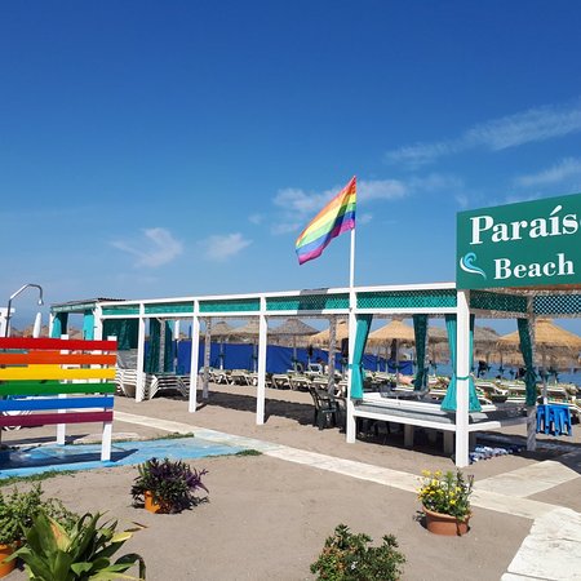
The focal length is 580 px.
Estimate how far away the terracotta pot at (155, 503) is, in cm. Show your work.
Edge pixels: (144, 492), (167, 511)
True size ≈ 33.4 cm
Apparent size = sqrt((167 - 144)^2 + (511 - 492)^2) = 30 px
Distance = focal length * true size / apparent size = 580 * 33.4 / 30 = 645.7 cm
